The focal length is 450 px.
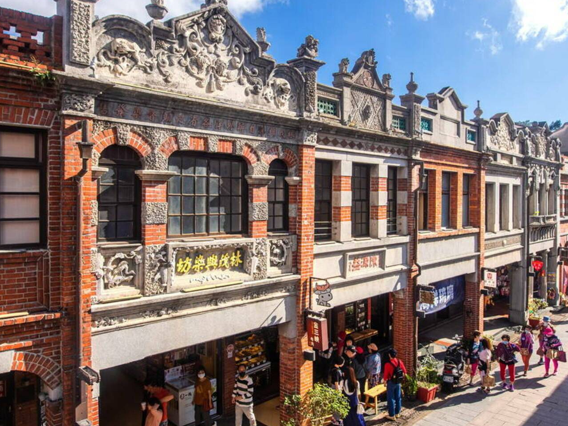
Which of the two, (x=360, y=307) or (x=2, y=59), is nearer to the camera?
(x=2, y=59)

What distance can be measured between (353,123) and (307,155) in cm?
216

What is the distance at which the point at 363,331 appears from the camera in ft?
54.7

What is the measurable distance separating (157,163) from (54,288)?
2.78 m

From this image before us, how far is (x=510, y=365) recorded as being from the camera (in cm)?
1411

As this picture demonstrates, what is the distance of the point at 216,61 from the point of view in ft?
31.0

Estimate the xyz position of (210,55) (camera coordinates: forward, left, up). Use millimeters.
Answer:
(9348, 1492, 3200)

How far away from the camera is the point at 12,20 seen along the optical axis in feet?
23.6

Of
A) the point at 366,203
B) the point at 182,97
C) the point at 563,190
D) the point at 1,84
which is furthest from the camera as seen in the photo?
the point at 563,190

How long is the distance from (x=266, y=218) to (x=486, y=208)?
1257 centimetres

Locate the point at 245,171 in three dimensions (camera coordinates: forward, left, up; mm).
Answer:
(10209, 862, 927)

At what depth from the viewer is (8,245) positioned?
719 centimetres

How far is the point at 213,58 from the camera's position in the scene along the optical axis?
9.40 metres

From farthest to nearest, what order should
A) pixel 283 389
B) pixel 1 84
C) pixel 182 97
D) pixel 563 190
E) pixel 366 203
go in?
pixel 563 190 > pixel 366 203 > pixel 283 389 > pixel 182 97 > pixel 1 84

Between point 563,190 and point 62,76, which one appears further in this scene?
point 563,190

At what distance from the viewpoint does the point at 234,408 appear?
12.7 metres

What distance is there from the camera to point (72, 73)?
7412 mm

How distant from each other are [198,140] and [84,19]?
2771mm

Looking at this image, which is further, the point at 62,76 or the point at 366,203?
the point at 366,203

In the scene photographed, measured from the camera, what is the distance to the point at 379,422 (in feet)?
39.8

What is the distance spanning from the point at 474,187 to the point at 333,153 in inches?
339

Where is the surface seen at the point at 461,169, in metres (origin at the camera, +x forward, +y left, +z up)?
(16.94, -6.71, 1.64)

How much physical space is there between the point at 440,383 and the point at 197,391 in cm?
768
